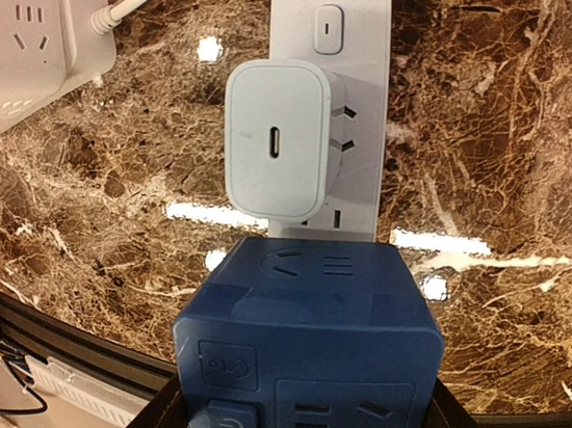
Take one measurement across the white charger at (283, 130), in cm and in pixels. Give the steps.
Actual size: about 4.2 cm
Endpoints: (281, 221), (286, 60)
Apparent size = sqrt((286 - 281)^2 + (221 - 60)^2) = 161 px
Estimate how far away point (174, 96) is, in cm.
16.4
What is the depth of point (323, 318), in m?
0.07
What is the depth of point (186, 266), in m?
0.20
